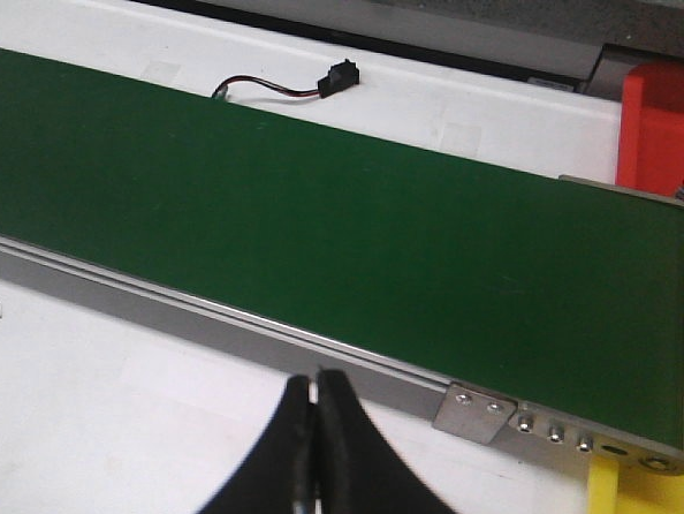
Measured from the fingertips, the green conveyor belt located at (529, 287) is 230 millimeters away.
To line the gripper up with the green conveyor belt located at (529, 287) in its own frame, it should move 115 millimeters right and 52 millimeters down.
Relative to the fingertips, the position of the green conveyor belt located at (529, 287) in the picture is higher.
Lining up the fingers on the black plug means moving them 21 millimeters right and 50 millimeters up.
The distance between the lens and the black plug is 501 millimeters.
